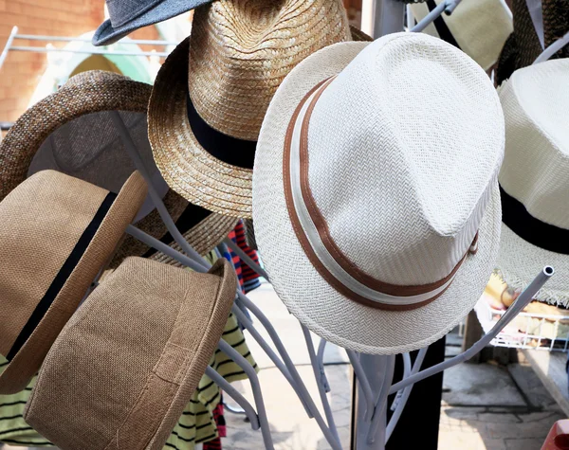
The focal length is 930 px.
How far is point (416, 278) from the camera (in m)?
0.758
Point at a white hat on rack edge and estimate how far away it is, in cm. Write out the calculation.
Position in the image: (381, 189)
Edges: (367, 351), (395, 33)
Span in pixels = sqrt((395 - 367)**2 + (351 - 33)**2) = 319 px
True span ~ 26.1 cm
Distance from the camera = focal length * true span / span in pixels = 930 * 26.1 / 319 = 76.1 cm
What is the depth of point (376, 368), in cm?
102.0
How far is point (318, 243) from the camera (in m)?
0.769
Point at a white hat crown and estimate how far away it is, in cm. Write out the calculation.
Position in the image: (405, 158)
Edges: (394, 283), (416, 33)
Span in pixels = sqrt((416 - 394)**2 + (283 - 33)**2) = 251 px
True span ~ 19.9 cm
Distance from the camera = focal length * true span / span in pixels = 930 * 19.9 / 251 = 73.7 cm
